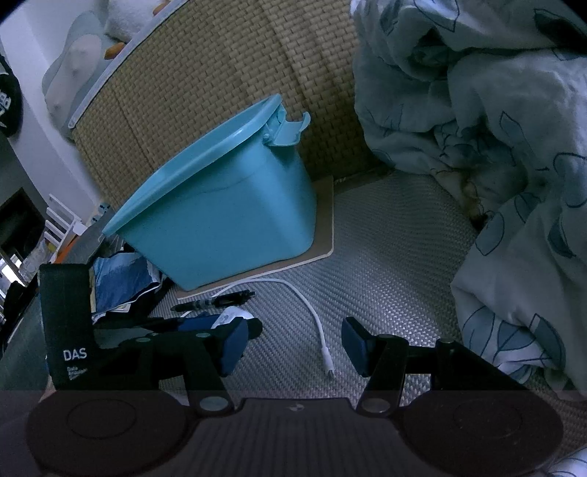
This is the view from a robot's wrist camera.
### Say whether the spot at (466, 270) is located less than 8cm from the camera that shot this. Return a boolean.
False

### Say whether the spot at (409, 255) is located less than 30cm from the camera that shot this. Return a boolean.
True

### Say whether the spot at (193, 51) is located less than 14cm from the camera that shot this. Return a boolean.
False

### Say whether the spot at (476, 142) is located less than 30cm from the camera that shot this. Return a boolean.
True

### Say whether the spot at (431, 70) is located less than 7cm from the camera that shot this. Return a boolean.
False

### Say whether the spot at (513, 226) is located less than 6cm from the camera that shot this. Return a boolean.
False

